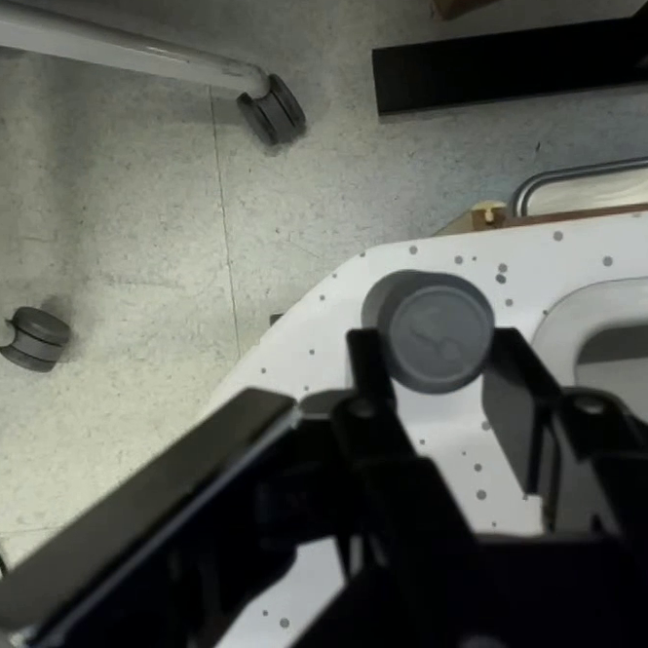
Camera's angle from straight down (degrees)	4
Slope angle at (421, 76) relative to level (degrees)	1
